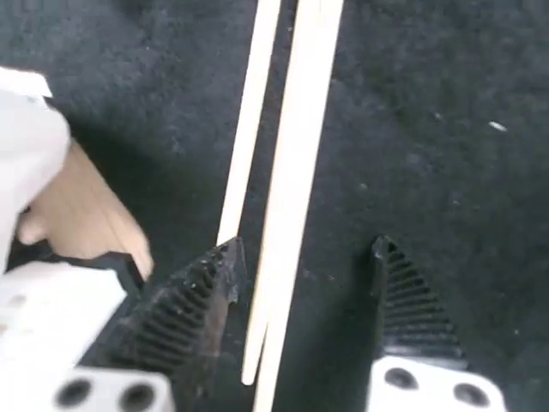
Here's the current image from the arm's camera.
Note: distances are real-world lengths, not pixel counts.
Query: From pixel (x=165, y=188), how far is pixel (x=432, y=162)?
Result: Approx. 8 centimeters.
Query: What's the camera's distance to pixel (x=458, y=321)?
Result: Approx. 13 centimeters.
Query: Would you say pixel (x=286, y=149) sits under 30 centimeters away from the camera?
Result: Yes.
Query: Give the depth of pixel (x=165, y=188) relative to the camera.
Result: Approx. 12 centimeters.
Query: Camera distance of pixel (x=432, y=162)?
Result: Approx. 12 centimeters.
